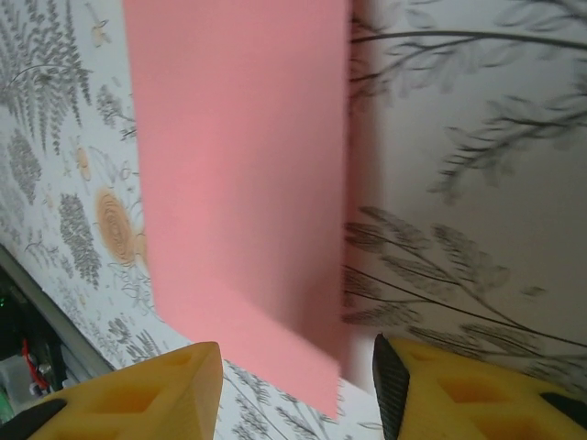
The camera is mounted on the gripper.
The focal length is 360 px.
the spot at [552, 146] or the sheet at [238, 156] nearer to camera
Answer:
The spot at [552, 146]
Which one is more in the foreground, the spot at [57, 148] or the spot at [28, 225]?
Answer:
The spot at [57, 148]
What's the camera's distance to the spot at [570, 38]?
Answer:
56 millimetres
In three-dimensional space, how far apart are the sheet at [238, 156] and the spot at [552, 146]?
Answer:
79 millimetres
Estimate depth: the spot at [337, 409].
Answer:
111 millimetres
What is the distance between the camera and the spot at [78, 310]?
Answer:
265 millimetres
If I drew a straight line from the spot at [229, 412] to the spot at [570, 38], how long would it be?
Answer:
168 millimetres
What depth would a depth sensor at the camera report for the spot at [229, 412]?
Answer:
157 millimetres
